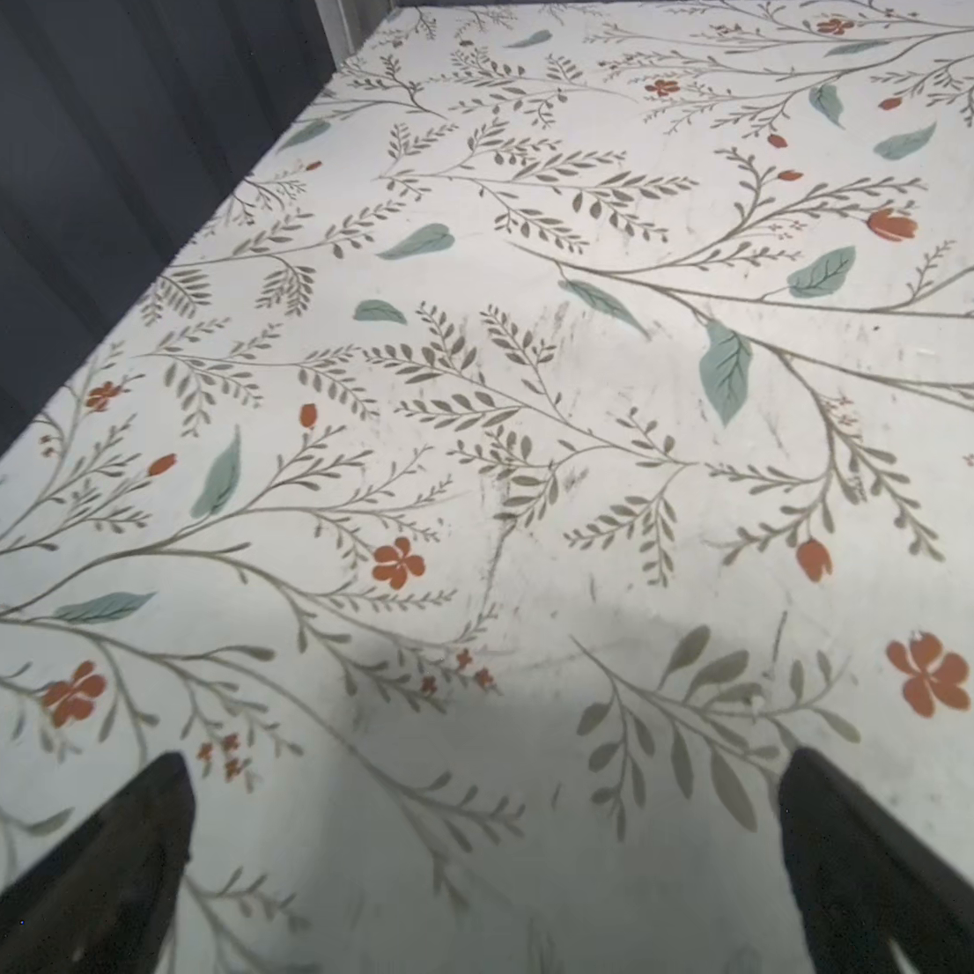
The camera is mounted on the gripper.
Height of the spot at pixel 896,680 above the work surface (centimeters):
0.0
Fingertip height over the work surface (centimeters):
4.1
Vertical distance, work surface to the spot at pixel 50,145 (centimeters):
4.3
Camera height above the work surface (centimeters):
14.6
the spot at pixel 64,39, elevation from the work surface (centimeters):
6.6
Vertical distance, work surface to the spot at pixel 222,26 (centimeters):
3.5
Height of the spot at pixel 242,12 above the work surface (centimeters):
3.4
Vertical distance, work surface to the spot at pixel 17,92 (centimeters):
6.2
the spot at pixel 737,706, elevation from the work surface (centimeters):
0.0
